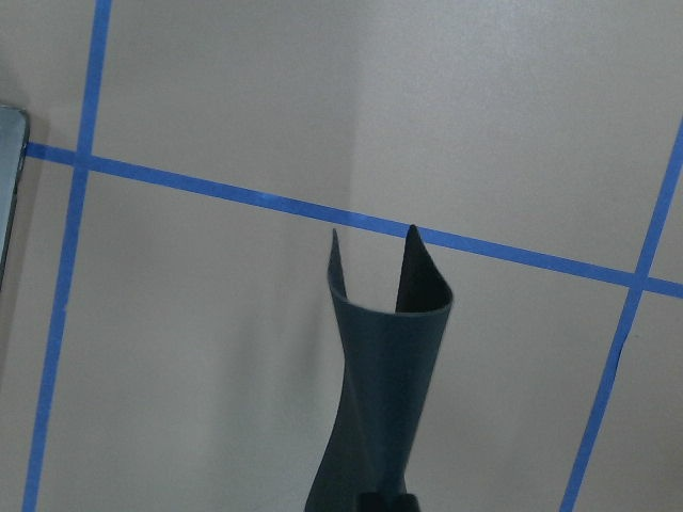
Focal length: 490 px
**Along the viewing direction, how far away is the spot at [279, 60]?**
32.2 cm.

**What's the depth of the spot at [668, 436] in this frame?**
36.6 cm.

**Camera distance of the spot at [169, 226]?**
33.8 cm.

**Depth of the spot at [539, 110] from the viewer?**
32.9 cm.

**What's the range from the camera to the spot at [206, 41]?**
32.0 cm.

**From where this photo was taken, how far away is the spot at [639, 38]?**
32.3 cm.

